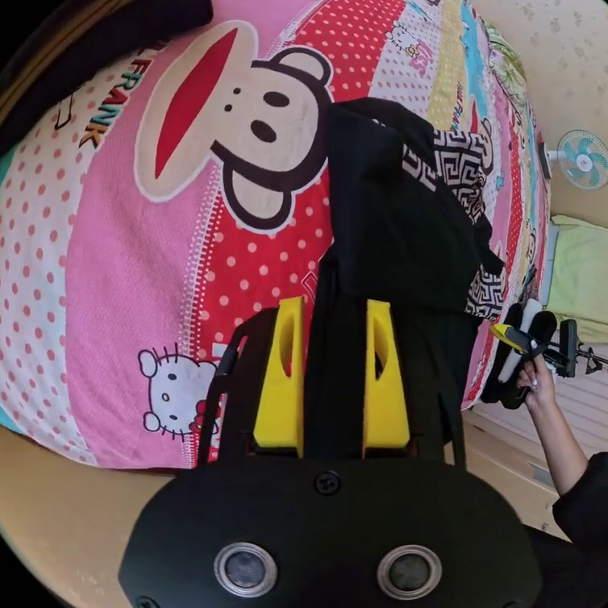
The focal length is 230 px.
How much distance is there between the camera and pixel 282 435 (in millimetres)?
63

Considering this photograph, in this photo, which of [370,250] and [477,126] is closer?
[370,250]

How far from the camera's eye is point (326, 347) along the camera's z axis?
0.198 metres

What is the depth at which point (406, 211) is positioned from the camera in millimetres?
198

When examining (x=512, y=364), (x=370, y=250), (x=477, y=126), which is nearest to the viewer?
(x=370, y=250)

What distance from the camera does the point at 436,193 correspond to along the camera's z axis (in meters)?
0.218

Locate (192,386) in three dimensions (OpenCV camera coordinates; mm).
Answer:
(-86, 61, 156)

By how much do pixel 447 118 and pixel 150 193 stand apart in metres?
0.403

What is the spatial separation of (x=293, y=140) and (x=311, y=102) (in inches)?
1.84

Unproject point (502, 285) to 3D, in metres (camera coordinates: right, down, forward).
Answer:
(0.508, -0.052, 0.439)

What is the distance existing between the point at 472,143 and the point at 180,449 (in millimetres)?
465

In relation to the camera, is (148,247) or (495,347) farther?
(495,347)

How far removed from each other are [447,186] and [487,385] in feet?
2.022

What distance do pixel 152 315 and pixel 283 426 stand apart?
0.126 meters

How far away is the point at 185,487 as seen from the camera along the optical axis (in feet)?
0.149

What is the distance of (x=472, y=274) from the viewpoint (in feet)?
0.932

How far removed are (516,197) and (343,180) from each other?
0.638 m

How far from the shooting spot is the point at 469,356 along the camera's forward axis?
1.198ft

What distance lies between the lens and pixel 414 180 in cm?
20.1

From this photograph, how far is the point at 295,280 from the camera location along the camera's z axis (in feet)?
0.604

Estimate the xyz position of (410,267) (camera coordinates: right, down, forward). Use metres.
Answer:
(0.110, -0.039, 0.216)

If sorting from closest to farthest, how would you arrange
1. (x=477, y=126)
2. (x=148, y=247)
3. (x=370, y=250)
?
(x=148, y=247)
(x=370, y=250)
(x=477, y=126)

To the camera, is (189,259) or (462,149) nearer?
(189,259)
